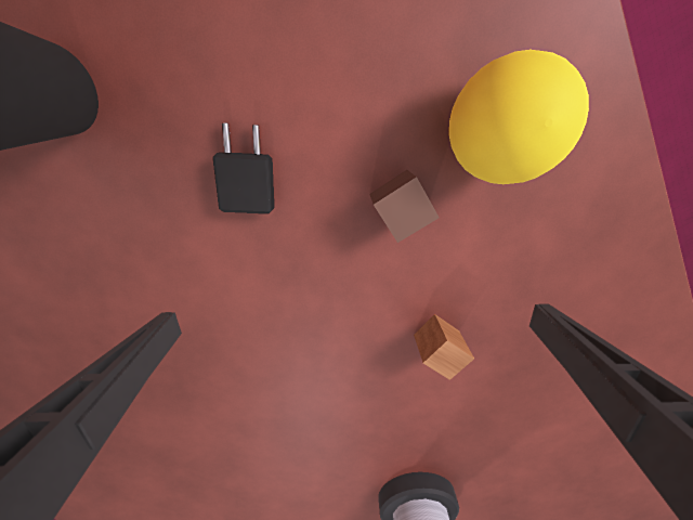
Tell me: the ball @ column 519, row 117 or the block @ column 404, row 205, which is nearer the camera?
The ball.
Tell me: the spot at pixel column 177, row 163 or the spot at pixel column 636, row 9, which is nearer the camera?
The spot at pixel column 177, row 163.
Tell me: the spot at pixel column 181, row 361 or the charger @ column 244, row 178, which is nearer the camera?
The charger @ column 244, row 178.
Tell me: the spot at pixel column 548, row 4 or the spot at pixel column 535, row 285, which is nearer the camera?
The spot at pixel column 548, row 4.
What's the distance from my viewpoint to the spot at pixel column 391, row 288? A rough figure will do.
About 25 cm.
How far is the spot at pixel column 117, row 295 from where the picture was taken? A rough figure will do.
About 25 cm.
